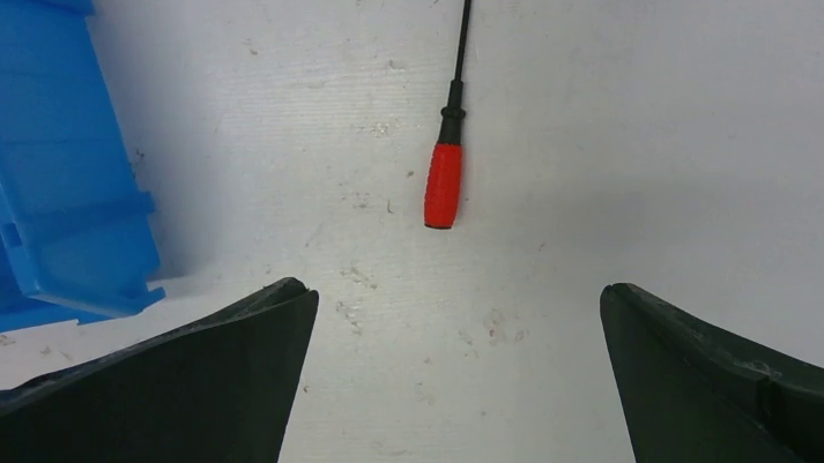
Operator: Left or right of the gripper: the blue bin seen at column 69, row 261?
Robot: left
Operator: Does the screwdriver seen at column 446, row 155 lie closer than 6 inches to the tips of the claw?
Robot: no
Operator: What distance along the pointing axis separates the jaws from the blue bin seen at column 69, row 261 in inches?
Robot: 3.2 inches
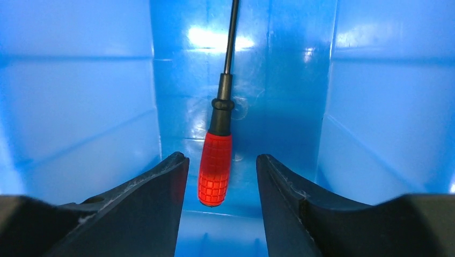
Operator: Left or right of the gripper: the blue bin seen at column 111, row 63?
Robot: left
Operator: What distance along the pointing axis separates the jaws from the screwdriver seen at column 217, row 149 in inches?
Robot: 0.5 inches
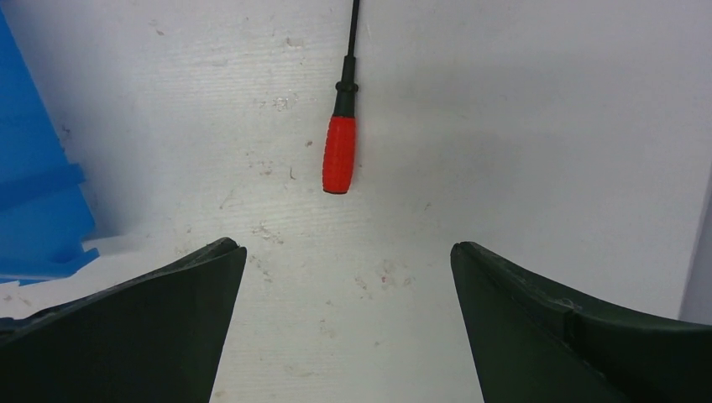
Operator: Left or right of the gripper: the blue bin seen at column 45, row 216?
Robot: left
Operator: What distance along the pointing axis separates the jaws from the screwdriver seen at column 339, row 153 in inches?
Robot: 4.4 inches
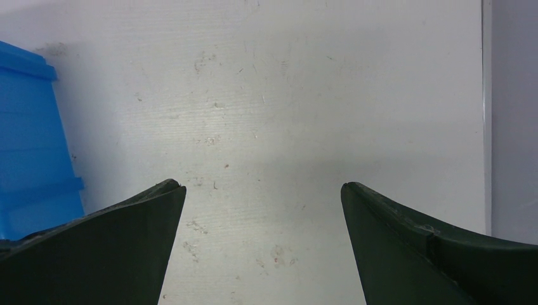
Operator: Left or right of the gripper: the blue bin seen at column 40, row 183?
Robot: left
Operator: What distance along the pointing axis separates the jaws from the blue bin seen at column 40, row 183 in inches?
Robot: 3.0 inches
